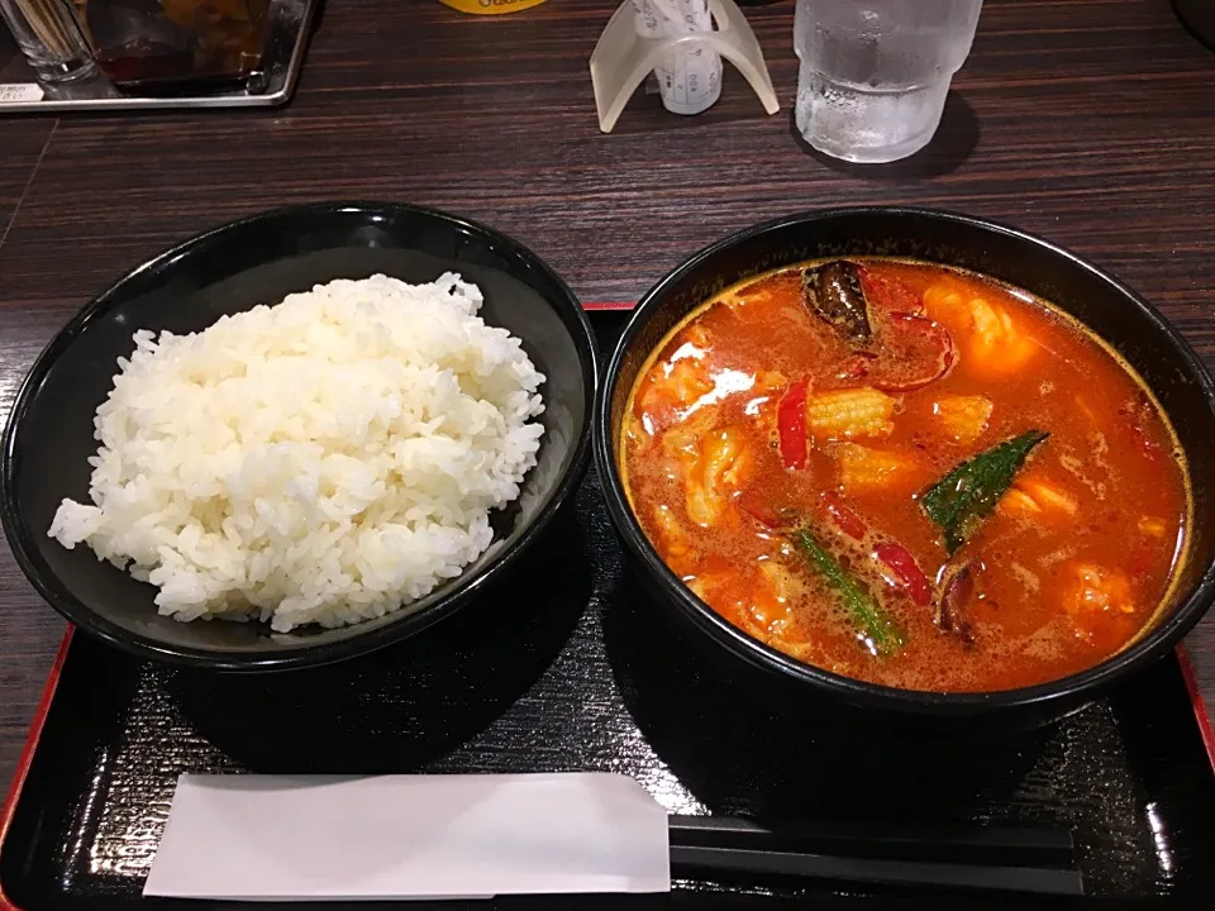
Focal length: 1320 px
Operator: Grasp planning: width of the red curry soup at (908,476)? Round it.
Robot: 7 in.
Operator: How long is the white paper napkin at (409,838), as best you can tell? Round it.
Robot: 5 in.
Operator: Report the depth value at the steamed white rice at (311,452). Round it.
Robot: 16 in.
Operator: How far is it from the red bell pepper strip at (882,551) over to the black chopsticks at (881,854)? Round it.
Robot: 3 in.
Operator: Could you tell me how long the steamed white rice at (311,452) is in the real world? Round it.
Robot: 7 in.
